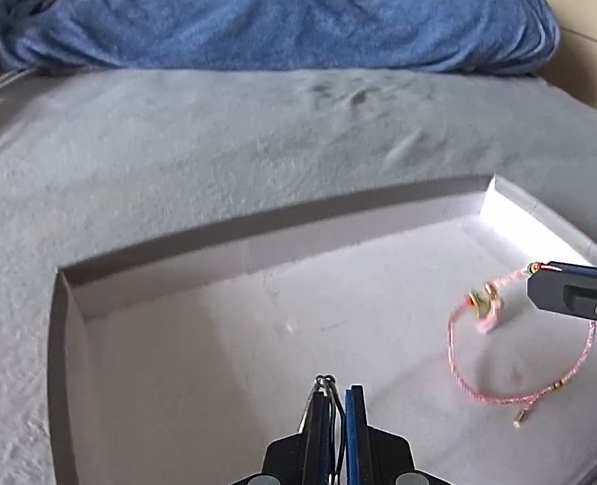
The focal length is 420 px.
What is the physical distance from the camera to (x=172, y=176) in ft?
1.12

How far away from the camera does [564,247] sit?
0.776ft

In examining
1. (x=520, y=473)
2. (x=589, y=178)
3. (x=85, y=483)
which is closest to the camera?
(x=85, y=483)

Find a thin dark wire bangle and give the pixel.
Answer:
(332,443)

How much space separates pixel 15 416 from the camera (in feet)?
0.49

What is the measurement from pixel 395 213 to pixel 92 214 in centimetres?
22.0

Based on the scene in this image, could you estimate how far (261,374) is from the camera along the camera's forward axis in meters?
0.18

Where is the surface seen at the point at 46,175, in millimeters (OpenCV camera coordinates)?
(-242, -72, 346)

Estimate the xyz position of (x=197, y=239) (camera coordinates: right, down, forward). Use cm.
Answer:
(-5.2, -0.3, 21.0)

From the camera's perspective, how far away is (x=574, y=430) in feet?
0.49

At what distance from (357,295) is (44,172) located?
324 millimetres

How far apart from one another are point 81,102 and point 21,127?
0.357 ft

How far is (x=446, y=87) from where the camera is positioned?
698mm

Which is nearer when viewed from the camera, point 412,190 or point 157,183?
point 412,190

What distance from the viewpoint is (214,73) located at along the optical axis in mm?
687

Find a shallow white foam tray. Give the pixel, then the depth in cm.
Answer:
[177,355], 18.6 cm

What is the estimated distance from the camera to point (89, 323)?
19.8 cm

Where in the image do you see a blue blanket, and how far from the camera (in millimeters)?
(285,9), 753 millimeters

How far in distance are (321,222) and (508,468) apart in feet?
0.53
